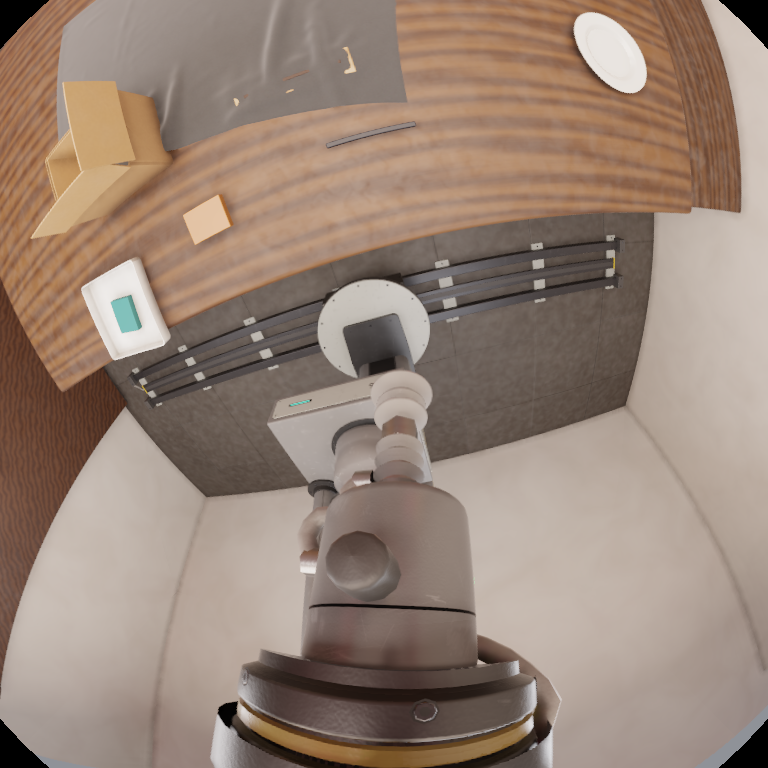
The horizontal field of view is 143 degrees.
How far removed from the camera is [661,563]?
944 mm

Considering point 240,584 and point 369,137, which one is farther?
point 240,584

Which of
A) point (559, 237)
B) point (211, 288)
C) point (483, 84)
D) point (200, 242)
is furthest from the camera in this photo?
point (559, 237)

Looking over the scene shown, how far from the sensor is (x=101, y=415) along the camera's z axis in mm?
1350

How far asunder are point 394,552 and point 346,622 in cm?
1.7

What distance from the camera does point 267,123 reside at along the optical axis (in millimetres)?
378

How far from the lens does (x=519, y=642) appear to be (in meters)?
0.976

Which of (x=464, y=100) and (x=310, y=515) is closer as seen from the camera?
(x=310, y=515)

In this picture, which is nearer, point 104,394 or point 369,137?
point 369,137

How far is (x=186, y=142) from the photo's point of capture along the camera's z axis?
0.369 metres

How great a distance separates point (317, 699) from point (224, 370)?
5.660 feet

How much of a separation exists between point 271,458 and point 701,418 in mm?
2683

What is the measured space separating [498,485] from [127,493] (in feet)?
8.013

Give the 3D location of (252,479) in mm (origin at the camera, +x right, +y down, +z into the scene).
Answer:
(-987, 717, 2086)

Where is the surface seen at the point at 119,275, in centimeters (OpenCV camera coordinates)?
(-62.3, -25.6, 50.1)

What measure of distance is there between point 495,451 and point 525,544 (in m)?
0.695

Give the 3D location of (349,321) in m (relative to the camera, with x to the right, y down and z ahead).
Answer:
(-0.129, -0.234, 1.129)

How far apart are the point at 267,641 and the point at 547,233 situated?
8.449 feet

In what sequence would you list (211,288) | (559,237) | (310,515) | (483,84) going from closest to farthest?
(310,515), (483,84), (211,288), (559,237)

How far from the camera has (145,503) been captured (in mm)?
1589

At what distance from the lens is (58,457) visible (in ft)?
3.153

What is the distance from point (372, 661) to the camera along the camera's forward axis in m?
0.038

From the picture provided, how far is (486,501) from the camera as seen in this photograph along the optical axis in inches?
65.74
